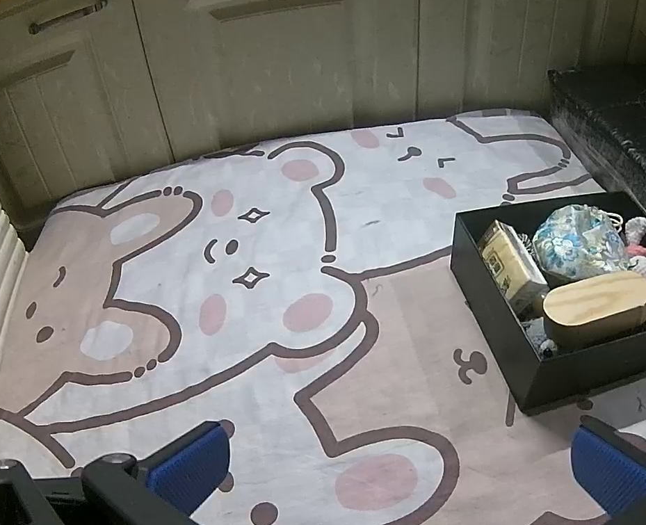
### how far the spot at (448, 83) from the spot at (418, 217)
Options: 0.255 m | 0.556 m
0.255 m

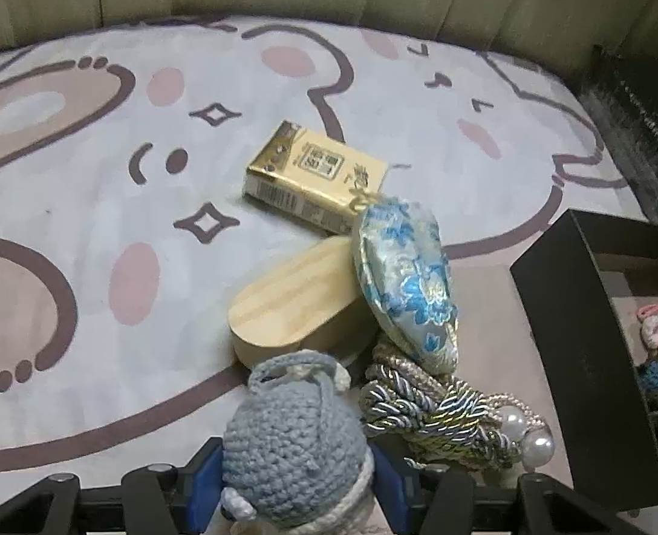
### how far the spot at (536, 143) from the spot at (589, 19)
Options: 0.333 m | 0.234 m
0.234 m

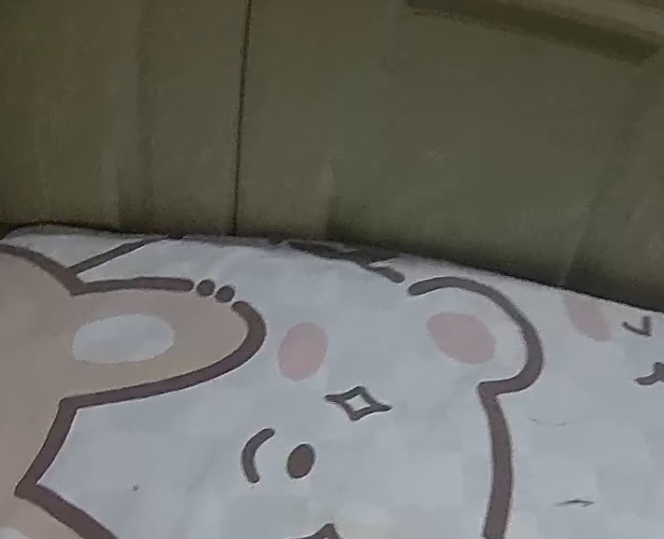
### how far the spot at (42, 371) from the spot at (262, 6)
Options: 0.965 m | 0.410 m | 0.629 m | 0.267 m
0.267 m

